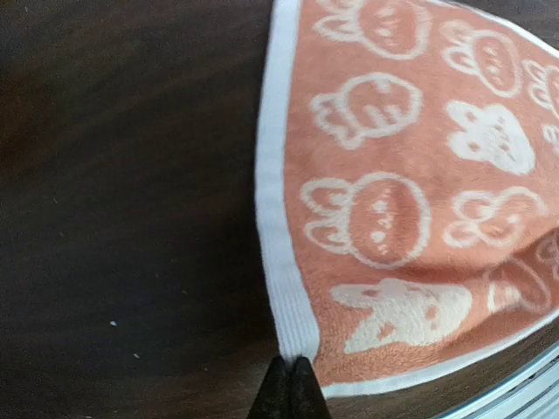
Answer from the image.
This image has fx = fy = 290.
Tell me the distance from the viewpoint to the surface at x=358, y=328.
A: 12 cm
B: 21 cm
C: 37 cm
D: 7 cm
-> A
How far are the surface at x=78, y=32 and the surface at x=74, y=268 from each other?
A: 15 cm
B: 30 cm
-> A
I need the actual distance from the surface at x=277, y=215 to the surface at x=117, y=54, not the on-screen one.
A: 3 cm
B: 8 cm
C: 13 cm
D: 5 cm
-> C
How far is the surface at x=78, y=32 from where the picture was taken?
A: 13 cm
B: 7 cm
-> A
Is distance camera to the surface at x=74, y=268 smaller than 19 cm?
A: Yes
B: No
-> A
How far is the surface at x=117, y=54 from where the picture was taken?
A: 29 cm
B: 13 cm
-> B
